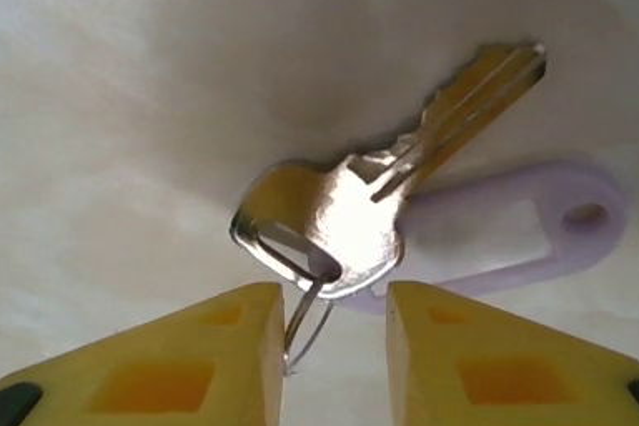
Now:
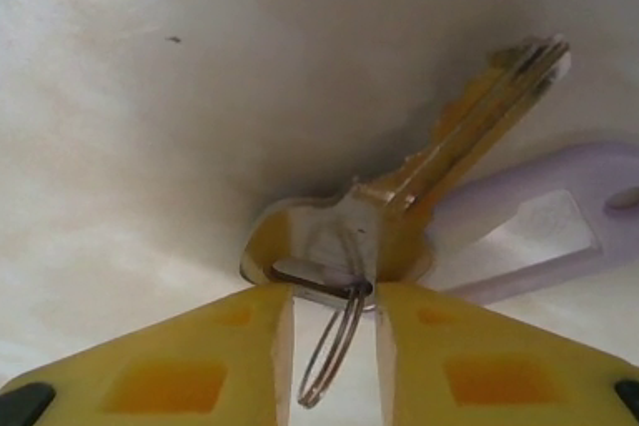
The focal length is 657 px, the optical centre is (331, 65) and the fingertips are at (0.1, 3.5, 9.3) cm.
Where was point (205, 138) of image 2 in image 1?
[216, 75]
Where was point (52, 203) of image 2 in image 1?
[75, 146]
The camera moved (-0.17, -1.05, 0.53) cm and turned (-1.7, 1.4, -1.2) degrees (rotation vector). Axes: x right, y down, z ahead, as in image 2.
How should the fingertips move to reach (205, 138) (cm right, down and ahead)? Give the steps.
Same point in image 1: (216, 75)
Lens distortion: small
Corrected for the turn = (216, 75) rotated by (1.7, -1.4, 1.2) degrees = (199, 53)
Shift in y = 53 - 138 = -85 px
Pixels from centre = 53 - 65 = -12 px
Depth = (focal length · move down - pixels from centre · move ahead) / shift = (657 · (-1.05) - (-12) · 0.53) / (-85) = (-689.85 - (-6.36)) / (-85) = -683.49 / (-85) = 8.0 cm
Right of the camera = (x - centre x) · depth / focal length = (205 - 331) · 8.0 / 657 = -1.5 cm
Down from the camera = (y - centre y) · depth / focal length = (138 - 65) · 8.0 / 657 = 0.9 cm
From the fingertips = (right, down, depth) - fingertips = (-1.5, 0.9, 8.0) - (0.1, 3.5, 9.3) = (-1.6, -2.6, -1.3) cm
Would the fingertips close on that exact spot? no
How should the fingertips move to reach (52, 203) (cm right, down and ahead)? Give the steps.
Same point in image 1: (75, 146)
Lens distortion: small
Corrected for the turn = (75, 146) rotated by (1.7, -1.4, 1.2) degrees = (56, 121)
Shift in y = 121 - 203 = -82 px
Pixels from centre = 121 - 65 = 56 px
Depth = (focal length · move down - pixels from centre · move ahead) / shift = (657 · (-1.05) - 56 · 0.53) / (-82) = (-689.85 - 29.68) / (-82) = -719.53 / (-82) = 8.8 cm
Right of the camera = (x - centre x) · depth / focal length = (52 - 331) · 8.8 / 657 = -3.7 cm
Down from the camera = (y - centre y) · depth / focal length = (203 - 65) · 8.8 / 657 = 1.8 cm
From the fingertips = (right, down, depth) - fingertips = (-3.7, 1.8, 8.8) - (0.1, 3.5, 9.3) = (-3.8, -1.7, -0.5) cm
Would the fingertips close on that exact spot? maybe
